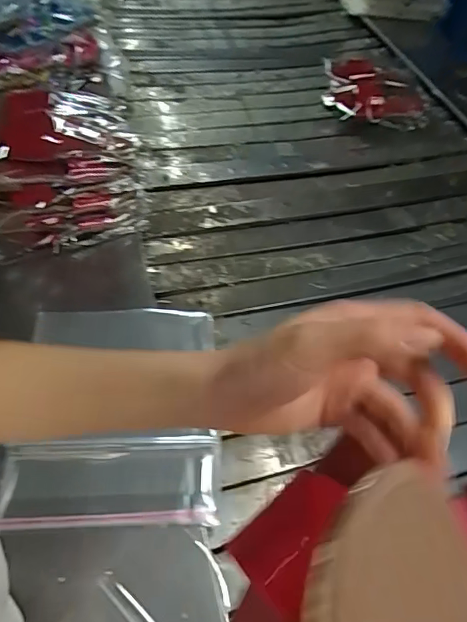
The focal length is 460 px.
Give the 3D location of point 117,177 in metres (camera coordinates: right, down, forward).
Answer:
(-0.185, -0.213, 0.740)

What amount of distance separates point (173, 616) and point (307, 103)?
1128 mm

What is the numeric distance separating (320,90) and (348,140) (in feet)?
0.635

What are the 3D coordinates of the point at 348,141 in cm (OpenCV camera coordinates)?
(27.6, -40.7, 111.4)

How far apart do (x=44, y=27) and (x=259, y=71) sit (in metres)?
0.606

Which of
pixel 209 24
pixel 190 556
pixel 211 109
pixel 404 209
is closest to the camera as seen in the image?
pixel 190 556

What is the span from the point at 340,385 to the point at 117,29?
144.0 centimetres

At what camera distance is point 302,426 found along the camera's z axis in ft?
0.848

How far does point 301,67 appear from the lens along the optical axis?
4.363 feet

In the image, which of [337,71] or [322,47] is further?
[322,47]

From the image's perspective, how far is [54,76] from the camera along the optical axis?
0.967m

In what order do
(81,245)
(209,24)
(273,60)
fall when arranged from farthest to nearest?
(209,24)
(273,60)
(81,245)

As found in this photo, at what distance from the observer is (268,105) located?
118.7cm

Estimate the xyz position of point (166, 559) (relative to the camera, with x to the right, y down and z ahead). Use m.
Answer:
(-0.076, 0.283, 0.528)

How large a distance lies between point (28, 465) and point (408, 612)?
0.537m

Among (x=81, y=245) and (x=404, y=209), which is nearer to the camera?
(x=81, y=245)

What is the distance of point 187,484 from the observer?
1.873 feet

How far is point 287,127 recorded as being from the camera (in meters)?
1.138

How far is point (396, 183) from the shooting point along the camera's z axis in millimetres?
1029

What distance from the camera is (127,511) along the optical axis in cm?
55.3

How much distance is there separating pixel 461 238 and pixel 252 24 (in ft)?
3.374

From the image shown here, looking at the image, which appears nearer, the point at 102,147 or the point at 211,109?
the point at 102,147

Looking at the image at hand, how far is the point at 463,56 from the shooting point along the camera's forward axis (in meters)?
1.434
